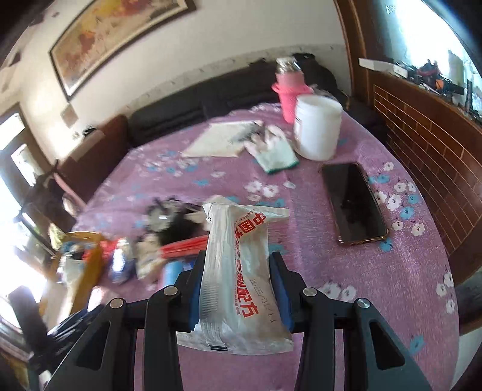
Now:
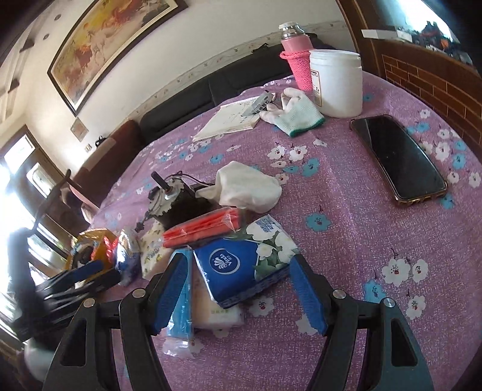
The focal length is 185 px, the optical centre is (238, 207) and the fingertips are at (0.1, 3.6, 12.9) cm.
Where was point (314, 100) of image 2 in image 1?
[294, 141]
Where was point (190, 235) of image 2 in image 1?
[182, 251]
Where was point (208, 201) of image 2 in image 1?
[195, 224]
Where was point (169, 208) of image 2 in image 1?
[165, 227]
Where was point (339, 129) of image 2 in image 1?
[310, 172]
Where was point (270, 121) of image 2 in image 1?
[252, 154]
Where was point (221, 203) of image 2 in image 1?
[207, 229]
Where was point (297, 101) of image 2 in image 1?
[278, 141]
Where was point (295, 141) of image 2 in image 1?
[270, 179]
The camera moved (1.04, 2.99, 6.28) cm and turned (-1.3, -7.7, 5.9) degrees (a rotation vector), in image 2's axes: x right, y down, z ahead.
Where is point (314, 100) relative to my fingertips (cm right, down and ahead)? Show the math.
Match in image 1: (294, 141)
Lens distortion: too large to triangulate
Estimated depth ≈ 24.4 cm
Right of the camera ≈ 12.4 cm
Down from the camera ≈ -17.4 cm
From the fingertips = (right, down, depth) - fingertips = (12.4, -17.4, 24.4) - (0.1, 3.6, 12.9) = (12.3, -21.0, 11.5) cm
Between the fingers? no
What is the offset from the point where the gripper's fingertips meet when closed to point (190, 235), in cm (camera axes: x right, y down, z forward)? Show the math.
Match in image 1: (182, 251)
Lens distortion: small
Corrected for the turn = (182, 251) rotated by (1.3, 7.7, -5.9) degrees = (213, 249)
Disparity in x = 213 - 190 = 23 px
Pixels from centre = 213 - 238 = -25 px
Depth = (focal length * move right - pixels from centre * move ahead) / disparity = (185 * 1.04 - (-25) * 6.28) / 23 = (192.4 - (-157)) / 23 = 349.4 / 23 = 15.2 cm
Right of the camera ≈ -4.1 cm
Down from the camera ≈ 2.3 cm
From the fingertips = (right, down, depth) - fingertips = (-4.1, 2.3, 15.2) - (0.1, 3.6, 12.9) = (-4.2, -1.3, 2.3) cm
Between the fingers? no
